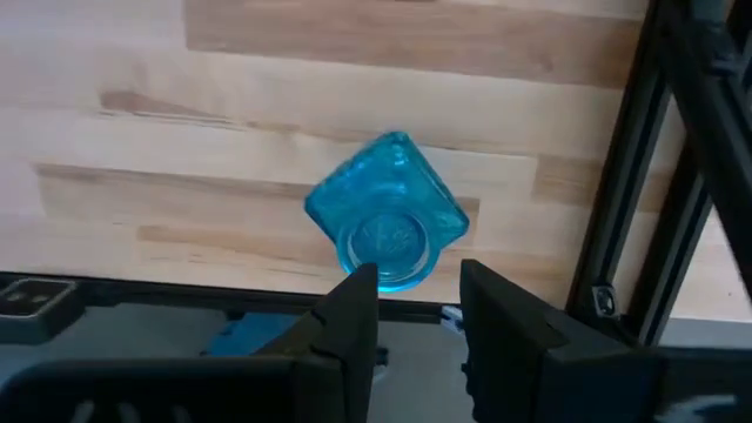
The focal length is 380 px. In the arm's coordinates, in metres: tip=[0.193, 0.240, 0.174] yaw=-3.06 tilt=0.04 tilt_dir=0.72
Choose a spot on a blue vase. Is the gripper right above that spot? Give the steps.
Blue vase: at (382, 206)
Spot straight below the gripper: (410, 182)
Offset right in the image: about -0.014 m
Offset up in the image: about -0.008 m
Image right, in the arm's axes = (cos(yaw), sin(yaw)) = (cos(-3.06), sin(-3.06)) = (-0.997, -0.082)
Image up, in the arm's axes = (-sin(yaw), cos(yaw)) = (0.082, -0.997)
Move = offset right * image right + offset up * image up = -0.014 * (-0.997, -0.082) + (-0.008) * (0.082, -0.997) = (0.013, 0.009) m
Goal = tip + move = (0.193, 0.240) + (0.013, 0.009) = (0.206, 0.249) m
Length of the move = sqrt(0.013^2 + 0.009^2) = 0.016 m
Lined up (within 0.02 m)? 0.016 < 0.02, so yes
